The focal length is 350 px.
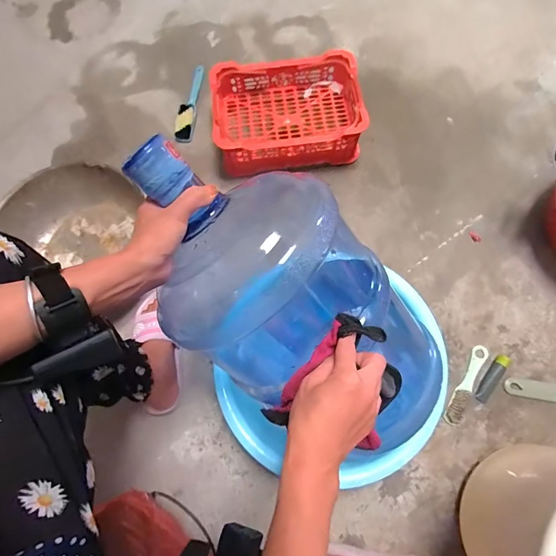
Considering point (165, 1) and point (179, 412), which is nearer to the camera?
point (179, 412)

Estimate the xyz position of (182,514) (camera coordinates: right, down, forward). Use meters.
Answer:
(-0.170, 0.421, 0.615)

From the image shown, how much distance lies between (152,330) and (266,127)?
52.0 centimetres

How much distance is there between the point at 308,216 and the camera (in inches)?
17.33

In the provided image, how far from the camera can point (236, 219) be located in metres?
0.439

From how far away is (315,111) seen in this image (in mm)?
830

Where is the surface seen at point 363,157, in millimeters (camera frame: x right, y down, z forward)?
(204, -285, 819)

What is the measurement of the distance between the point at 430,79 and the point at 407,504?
0.973 metres

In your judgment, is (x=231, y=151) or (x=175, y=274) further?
(x=231, y=151)

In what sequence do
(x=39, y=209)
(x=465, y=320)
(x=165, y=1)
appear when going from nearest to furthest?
(x=465, y=320)
(x=39, y=209)
(x=165, y=1)

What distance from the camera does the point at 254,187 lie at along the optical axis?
1.361ft

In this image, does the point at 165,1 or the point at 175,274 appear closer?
the point at 175,274

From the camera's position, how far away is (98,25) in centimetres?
95.6

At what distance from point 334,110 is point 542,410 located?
30.18 inches

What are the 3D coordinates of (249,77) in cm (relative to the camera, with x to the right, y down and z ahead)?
(-6.5, -46.5, 81.1)

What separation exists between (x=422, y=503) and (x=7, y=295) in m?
0.684

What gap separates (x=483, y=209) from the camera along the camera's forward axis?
769 millimetres

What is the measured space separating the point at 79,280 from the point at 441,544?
0.699 meters

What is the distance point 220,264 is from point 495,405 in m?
0.578

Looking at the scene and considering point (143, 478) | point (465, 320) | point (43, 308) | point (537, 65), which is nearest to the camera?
point (43, 308)

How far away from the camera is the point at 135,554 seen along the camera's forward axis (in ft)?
1.393

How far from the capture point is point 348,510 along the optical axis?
0.596 m

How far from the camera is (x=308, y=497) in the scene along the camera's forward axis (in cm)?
26.6
